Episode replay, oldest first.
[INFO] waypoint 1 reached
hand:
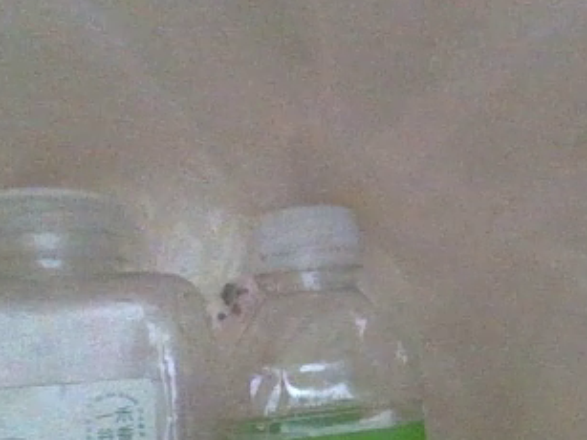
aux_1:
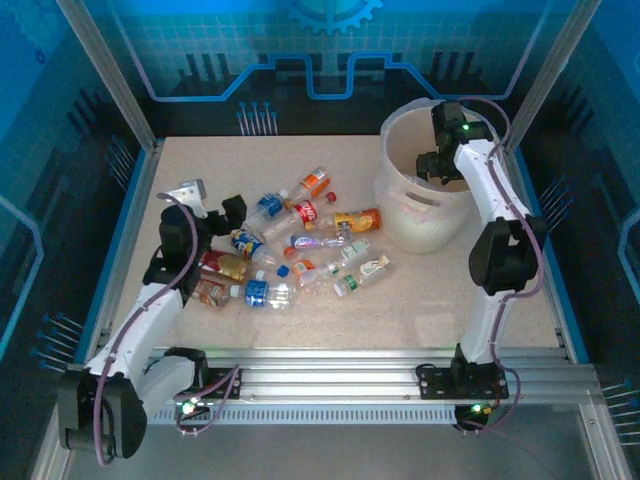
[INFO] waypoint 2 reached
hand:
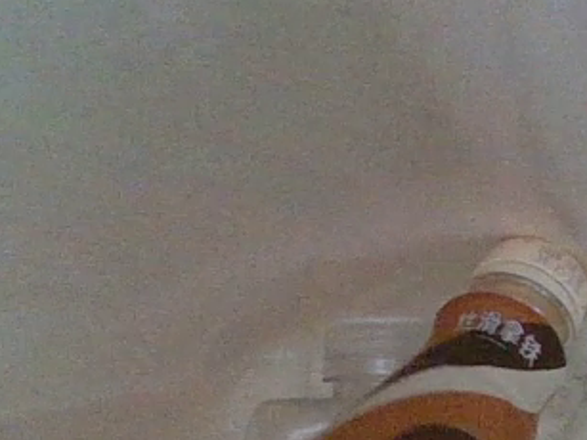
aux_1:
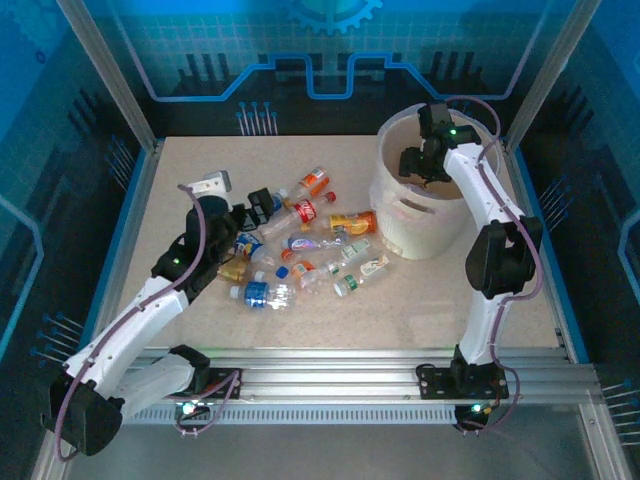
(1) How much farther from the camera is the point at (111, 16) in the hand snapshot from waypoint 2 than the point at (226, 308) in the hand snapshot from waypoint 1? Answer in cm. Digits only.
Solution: 4.1
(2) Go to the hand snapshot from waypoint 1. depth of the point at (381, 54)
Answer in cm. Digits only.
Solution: 27.5
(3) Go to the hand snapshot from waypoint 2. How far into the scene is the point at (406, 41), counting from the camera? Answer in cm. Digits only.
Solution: 27.8
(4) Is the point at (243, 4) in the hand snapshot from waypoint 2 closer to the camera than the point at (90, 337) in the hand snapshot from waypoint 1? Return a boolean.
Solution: False
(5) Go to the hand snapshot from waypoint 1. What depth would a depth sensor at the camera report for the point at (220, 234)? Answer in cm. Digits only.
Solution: 26.3
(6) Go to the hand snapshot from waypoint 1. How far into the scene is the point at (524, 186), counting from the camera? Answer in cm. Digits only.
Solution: 27.3
